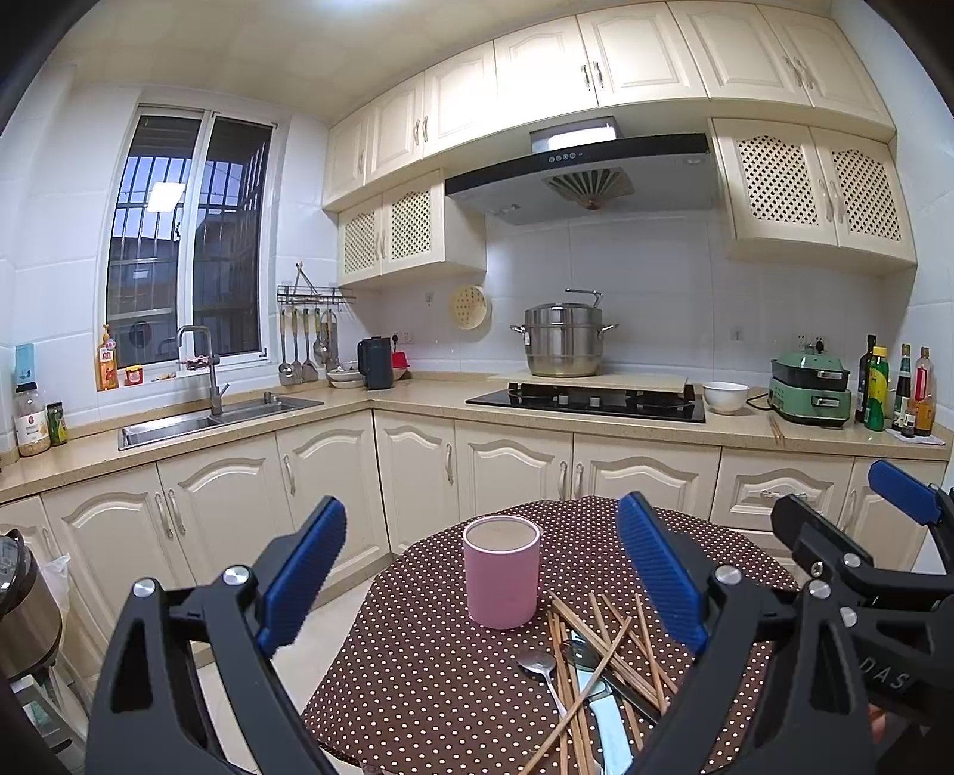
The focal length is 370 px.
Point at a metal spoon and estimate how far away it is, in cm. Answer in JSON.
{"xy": [535, 660], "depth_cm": 28.9}
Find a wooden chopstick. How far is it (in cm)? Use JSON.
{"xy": [611, 652], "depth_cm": 27.5}
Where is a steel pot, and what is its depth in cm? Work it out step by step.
Location: (561, 334)
Endpoints: (527, 358), (601, 320)
Apparent size = √((601 − 527)² + (358 − 320)²) = 83 px
Physical size ≈ 28.7 cm
Distance = focal length × physical size ÷ apparent size = 370 × 28.7 ÷ 83 = 127.9 cm
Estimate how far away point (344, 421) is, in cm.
130.3
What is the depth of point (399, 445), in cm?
134.9
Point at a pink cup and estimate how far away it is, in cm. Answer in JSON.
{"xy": [498, 595], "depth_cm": 34.1}
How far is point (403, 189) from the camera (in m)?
1.483
